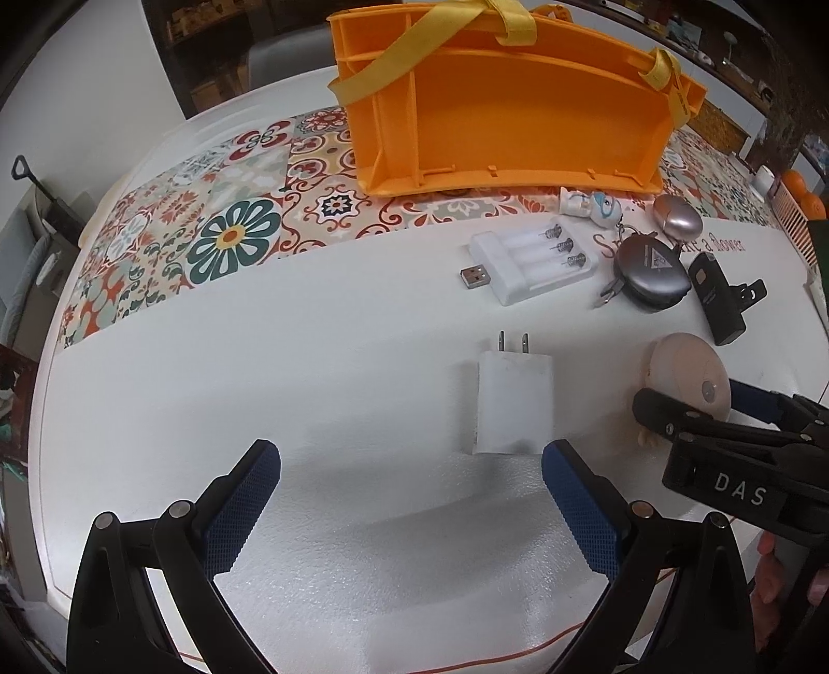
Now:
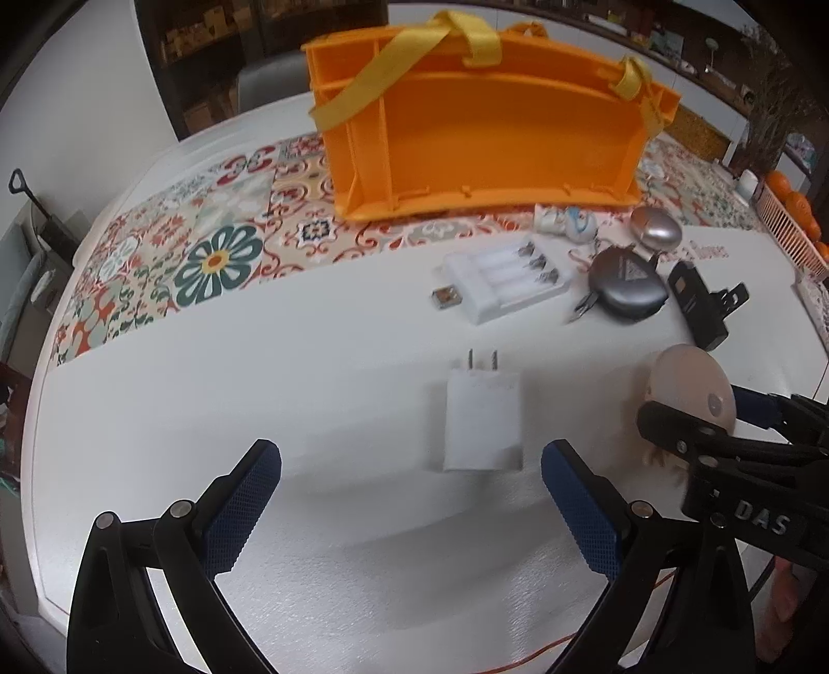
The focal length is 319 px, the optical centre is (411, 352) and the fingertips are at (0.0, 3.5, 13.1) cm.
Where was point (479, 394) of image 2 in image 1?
[511, 378]
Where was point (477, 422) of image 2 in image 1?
[510, 406]
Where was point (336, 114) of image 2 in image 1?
[362, 87]
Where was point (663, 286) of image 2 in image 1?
[686, 276]
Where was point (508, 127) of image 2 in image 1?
[537, 108]
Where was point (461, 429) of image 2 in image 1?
[493, 413]
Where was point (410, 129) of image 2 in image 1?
[439, 106]
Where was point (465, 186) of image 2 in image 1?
[491, 165]
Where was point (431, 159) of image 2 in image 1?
[459, 137]
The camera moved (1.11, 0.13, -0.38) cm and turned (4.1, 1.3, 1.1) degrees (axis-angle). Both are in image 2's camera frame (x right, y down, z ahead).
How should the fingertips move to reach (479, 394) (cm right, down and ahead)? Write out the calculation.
In image 1: (511, 378)
Lens distortion: small
Without the rotation = (511, 378) rotated by (-4.1, -1.3, -1.1) degrees = (505, 399)
Parallax in x = 505 - 479 = 26 px
Pixels from centre = 505 - 411 = 94 px
Depth = (focal length * move right - pixels from centre * move ahead) / parallax = (319 * 1.11 - 94 * (-0.38)) / 26 = (354.09 - (-35.72)) / 26 = 389.81 / 26 = 15.0 cm
Right of the camera = (x - centre x) * depth / focal length = (479 - 411) * 15.0 / 319 = 3.2 cm
Down from the camera = (y - centre y) * depth / focal length = (394 - 352) * 15.0 / 319 = 2.0 cm
Offset = (right, down, depth) - fingertips = (3.2, 2.0, 15.0) - (0.0, 3.5, 13.1) = (3.2, -1.5, 1.9) cm
Is that point where the fingertips would close? no
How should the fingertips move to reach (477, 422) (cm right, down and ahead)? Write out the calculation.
In image 1: (510, 406)
Lens distortion: small
Without the rotation = (510, 406) rotated by (-4.1, -1.3, -1.1) degrees = (505, 427)
Parallax in x = 505 - 477 = 28 px
Pixels from centre = 505 - 411 = 94 px
Depth = (focal length * move right - pixels from centre * move ahead) / parallax = (319 * 1.11 - 94 * (-0.38)) / 28 = (354.09 - (-35.72)) / 28 = 389.81 / 28 = 13.9 cm
Right of the camera = (x - centre x) * depth / focal length = (477 - 411) * 13.9 / 319 = 2.9 cm
Down from the camera = (y - centre y) * depth / focal length = (422 - 352) * 13.9 / 319 = 3.1 cm
Offset = (right, down, depth) - fingertips = (2.9, 3.1, 13.9) - (0.0, 3.5, 13.1) = (2.9, -0.4, 0.8) cm
Is that point where the fingertips would close? maybe
